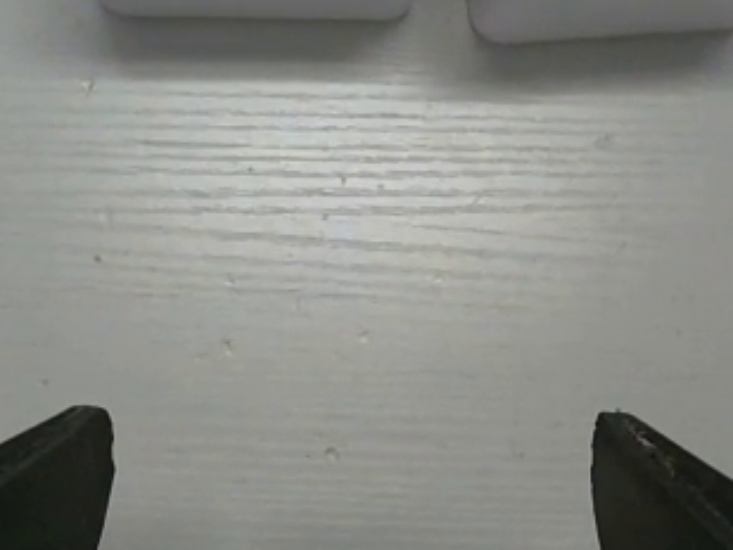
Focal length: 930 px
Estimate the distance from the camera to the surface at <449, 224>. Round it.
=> 27 centimetres
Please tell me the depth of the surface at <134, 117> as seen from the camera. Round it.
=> 27 centimetres
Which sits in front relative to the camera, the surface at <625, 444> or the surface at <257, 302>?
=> the surface at <625, 444>
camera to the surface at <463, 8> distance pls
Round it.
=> 28 centimetres
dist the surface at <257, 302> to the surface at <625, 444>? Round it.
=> 15 centimetres
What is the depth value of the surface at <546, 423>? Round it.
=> 27 centimetres
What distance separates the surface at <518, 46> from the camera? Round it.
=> 28 centimetres
